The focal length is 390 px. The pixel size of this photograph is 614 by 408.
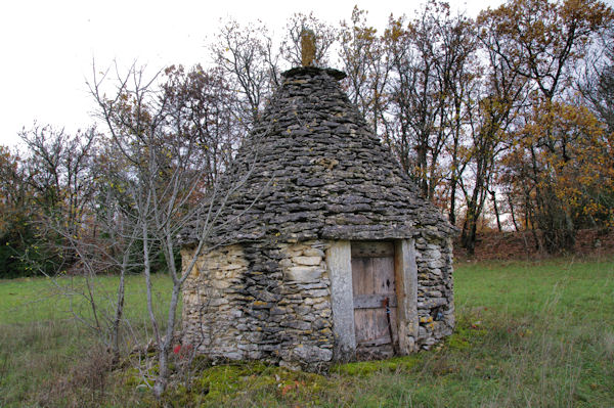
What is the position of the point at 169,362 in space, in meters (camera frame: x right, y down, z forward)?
(-2.00, 2.30, 5.66)

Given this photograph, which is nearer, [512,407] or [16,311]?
[512,407]

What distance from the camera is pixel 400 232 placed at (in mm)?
5688

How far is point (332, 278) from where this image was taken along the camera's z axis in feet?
17.7

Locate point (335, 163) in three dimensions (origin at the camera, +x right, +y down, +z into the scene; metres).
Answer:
(0.45, -0.65, 6.19)

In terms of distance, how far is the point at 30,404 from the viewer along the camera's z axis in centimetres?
486

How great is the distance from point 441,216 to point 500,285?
648 cm

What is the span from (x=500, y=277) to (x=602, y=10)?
11.0 metres

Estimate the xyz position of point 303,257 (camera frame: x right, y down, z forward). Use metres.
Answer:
(-0.05, 0.74, 5.45)

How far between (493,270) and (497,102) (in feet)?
22.2

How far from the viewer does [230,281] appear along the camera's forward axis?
5691 millimetres

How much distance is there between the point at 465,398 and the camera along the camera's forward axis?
14.3 ft

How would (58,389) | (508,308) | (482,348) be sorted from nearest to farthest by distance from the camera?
(58,389) < (482,348) < (508,308)

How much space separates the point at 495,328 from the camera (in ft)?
23.1

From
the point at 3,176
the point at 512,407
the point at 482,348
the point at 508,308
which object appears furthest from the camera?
the point at 3,176

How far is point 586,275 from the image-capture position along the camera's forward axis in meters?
11.5

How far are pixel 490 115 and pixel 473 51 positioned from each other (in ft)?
10.7

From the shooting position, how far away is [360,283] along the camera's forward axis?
19.1ft

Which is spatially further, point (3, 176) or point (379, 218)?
point (3, 176)

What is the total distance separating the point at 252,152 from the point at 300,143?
0.83m

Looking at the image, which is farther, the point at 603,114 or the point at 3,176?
the point at 3,176

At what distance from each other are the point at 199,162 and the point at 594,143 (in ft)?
48.1

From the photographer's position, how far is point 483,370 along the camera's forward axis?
17.1 ft
